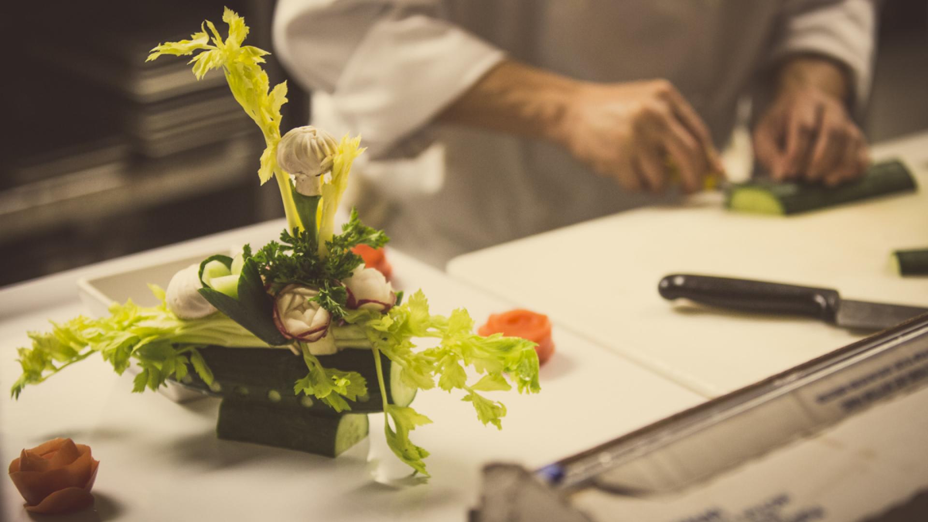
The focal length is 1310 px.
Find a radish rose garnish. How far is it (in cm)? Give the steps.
Position in the image: (303, 319)
Opposite edges: (282, 289), (329, 353)
Size in the image = sqrt((329 - 282)^2 + (353 - 289)^2) = 79 px
True size ≈ 4.4 cm
Depth = focal length * true size / size in the image = 1310 * 4.4 / 79 = 73.0 cm
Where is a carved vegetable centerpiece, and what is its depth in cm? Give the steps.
Position in the image: (294, 307)
Opposite edges: (150, 58), (499, 426)
Size in the image = sqrt((499 - 150)^2 + (426 - 58)^2) = 507 px
True size ≈ 28.5 cm
Depth = focal length * true size / size in the image = 1310 * 28.5 / 507 = 73.6 cm
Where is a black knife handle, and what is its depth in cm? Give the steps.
Position in the image: (751, 295)
Opposite edges: (658, 285), (836, 306)
Size in the image = sqrt((836 - 658)^2 + (306 - 285)^2) = 179 px
True size ≈ 13.0 cm
Depth = focal length * true size / size in the image = 1310 * 13.0 / 179 = 95.1 cm
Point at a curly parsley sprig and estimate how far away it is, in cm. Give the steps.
Position in the image: (313, 266)
Opposite edges: (258, 269), (388, 239)
Size in the image = sqrt((388 - 258)^2 + (269 - 239)^2) = 133 px
True size ≈ 7.4 cm
Depth = focal length * true size / size in the image = 1310 * 7.4 / 133 = 72.9 cm
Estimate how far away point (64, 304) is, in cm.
100.2
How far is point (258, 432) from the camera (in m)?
0.794
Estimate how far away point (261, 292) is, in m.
0.731
